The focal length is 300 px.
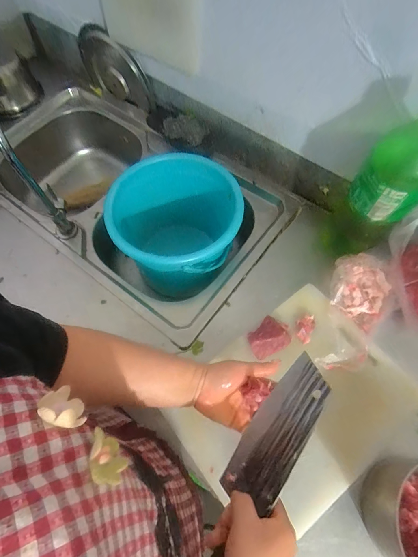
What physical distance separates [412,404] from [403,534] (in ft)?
0.65

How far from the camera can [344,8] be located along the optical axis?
454 millimetres

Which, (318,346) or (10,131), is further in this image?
(10,131)

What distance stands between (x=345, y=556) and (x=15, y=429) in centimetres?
53.9

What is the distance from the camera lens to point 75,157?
3.193 feet

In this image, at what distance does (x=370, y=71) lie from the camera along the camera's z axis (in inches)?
19.44

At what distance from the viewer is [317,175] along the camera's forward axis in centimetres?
67.4

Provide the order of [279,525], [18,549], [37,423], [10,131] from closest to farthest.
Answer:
[18,549] < [37,423] < [279,525] < [10,131]

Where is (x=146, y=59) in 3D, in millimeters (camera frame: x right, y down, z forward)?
(-147, -504, 703)

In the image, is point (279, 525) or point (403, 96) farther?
point (403, 96)

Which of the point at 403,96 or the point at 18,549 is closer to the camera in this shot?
the point at 18,549

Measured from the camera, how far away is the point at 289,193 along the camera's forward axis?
2.439ft

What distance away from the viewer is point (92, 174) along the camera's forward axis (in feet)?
3.29

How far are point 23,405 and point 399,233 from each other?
55.2 cm

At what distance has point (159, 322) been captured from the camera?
0.60m

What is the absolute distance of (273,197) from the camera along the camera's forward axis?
2.440ft

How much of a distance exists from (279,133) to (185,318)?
0.43 metres

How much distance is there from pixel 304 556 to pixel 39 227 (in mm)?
794

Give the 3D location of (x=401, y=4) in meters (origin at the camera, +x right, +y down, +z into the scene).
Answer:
(0.242, -0.349, 0.417)

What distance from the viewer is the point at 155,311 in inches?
24.20

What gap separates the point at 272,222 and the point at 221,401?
0.44 metres

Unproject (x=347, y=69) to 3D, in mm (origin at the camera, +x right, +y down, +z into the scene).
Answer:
(216, -328, 506)

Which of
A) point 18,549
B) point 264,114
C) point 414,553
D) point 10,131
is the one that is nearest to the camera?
point 18,549
